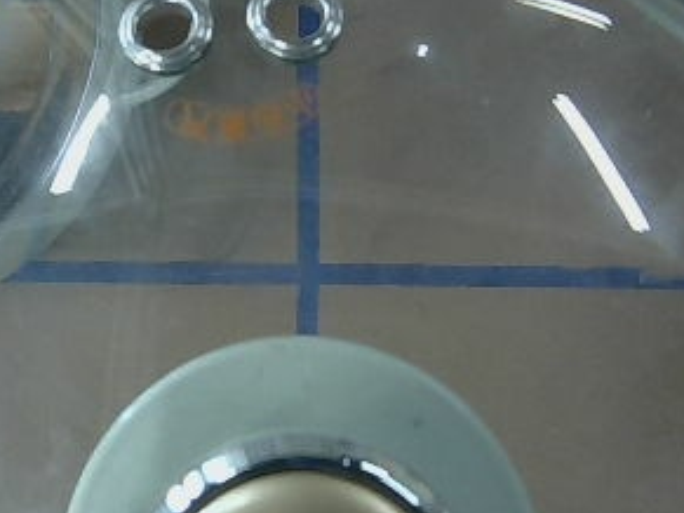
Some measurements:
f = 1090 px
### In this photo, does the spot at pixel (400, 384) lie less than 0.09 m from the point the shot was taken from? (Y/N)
N

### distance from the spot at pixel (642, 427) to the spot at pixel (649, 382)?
0.021 m

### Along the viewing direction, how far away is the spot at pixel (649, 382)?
0.521 m

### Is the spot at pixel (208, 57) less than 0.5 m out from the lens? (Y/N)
Y

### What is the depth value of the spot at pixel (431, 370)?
0.511 m

